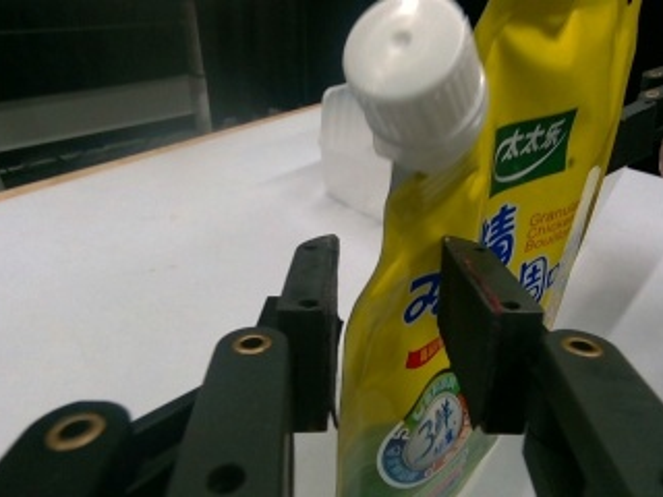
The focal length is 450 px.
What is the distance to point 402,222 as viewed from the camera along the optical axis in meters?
0.106

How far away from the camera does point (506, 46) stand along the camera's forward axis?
0.421ft

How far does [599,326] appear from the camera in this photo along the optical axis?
1.132 feet

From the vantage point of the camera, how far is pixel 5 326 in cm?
30.7

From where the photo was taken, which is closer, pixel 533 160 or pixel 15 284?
pixel 533 160

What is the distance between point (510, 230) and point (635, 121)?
11.9 cm

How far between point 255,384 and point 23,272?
1.278 feet

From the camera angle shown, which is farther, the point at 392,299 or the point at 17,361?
the point at 17,361

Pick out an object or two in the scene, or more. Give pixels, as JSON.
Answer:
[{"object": "ribbed white screw cap", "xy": [413, 79]}]

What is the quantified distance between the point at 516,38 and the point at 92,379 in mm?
312

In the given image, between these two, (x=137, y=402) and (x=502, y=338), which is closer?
(x=502, y=338)

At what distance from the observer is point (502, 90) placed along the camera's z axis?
132 mm

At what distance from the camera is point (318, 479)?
0.241 m

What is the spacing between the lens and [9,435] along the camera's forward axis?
24.0cm

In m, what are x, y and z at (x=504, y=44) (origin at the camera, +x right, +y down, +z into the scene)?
(0.050, -0.059, 0.128)

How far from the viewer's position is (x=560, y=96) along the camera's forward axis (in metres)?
0.140

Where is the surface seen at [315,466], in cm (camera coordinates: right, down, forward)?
(-0.8, 12.0, 24.7)

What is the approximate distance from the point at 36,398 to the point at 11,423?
0.023m
